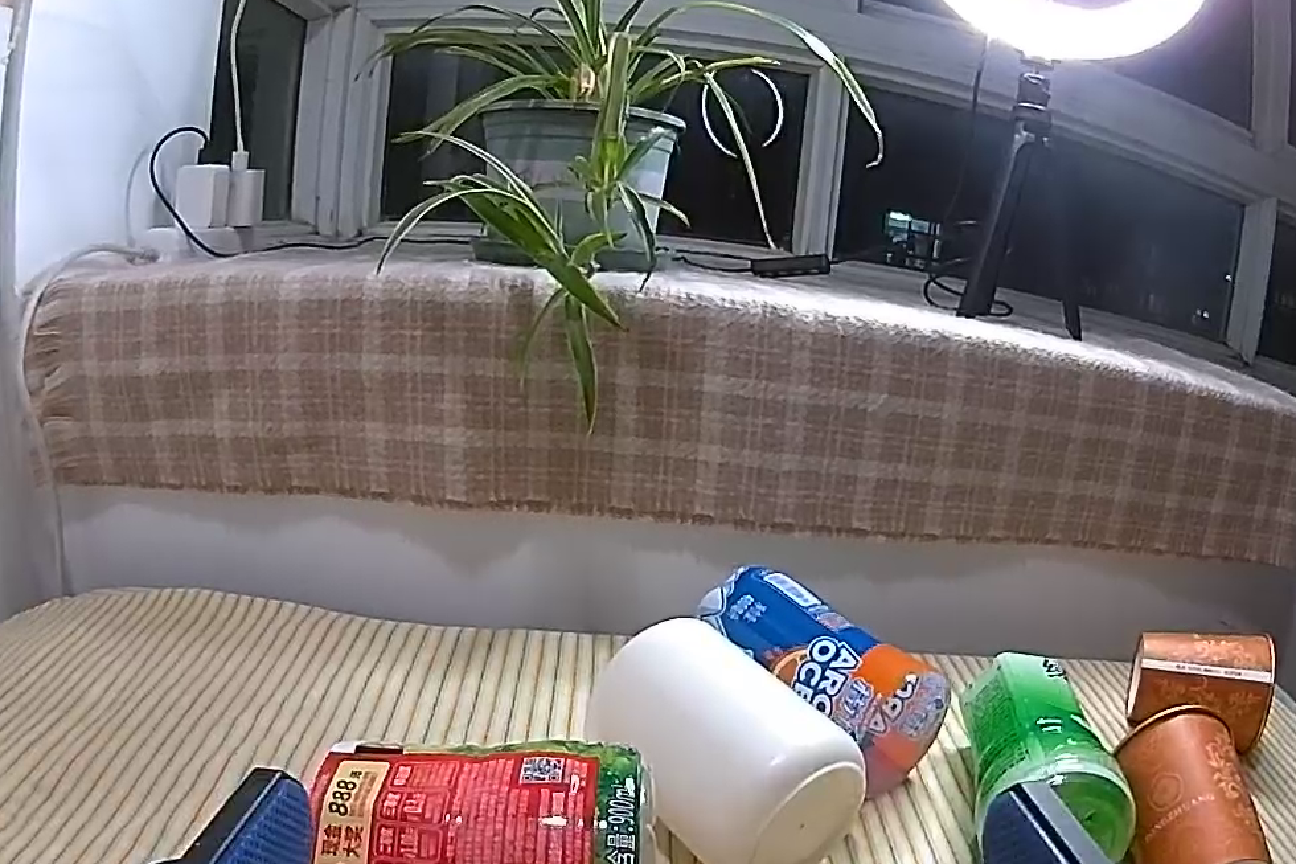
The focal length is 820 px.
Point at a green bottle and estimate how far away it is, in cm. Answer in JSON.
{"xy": [1022, 716], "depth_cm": 32.1}
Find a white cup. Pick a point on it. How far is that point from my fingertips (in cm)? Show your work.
Where the fingertips would meet: at (638, 766), depth ≈ 13.1 cm
White cup: at (758, 781), depth ≈ 26.3 cm
Forward = object depth - fingertip depth = 26.3 - 13.1 = 13.2 cm
Right of the fingertips ≈ 4.0 cm
Down from the fingertips ≈ 4.1 cm
Distance = √(forward² + right² + down²) = √(13.2² + 4.0² + 4.1²) = 14.4 cm
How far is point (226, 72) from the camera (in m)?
0.632
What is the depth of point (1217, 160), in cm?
107.0
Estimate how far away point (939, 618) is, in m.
0.514
